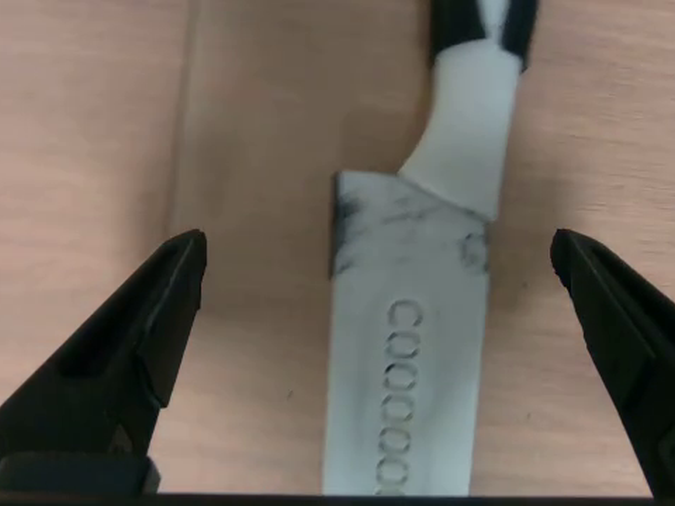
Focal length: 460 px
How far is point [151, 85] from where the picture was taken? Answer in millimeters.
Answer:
Approx. 144 millimeters.
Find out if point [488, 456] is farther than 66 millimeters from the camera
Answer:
Yes.
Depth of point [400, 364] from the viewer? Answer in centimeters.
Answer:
Approx. 13.4 centimeters.
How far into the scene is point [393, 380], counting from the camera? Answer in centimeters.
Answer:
Approx. 13.3 centimeters.
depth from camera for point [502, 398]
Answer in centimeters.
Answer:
Approx. 14.5 centimeters.
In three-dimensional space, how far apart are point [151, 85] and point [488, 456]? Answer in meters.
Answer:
Approx. 0.157 meters.
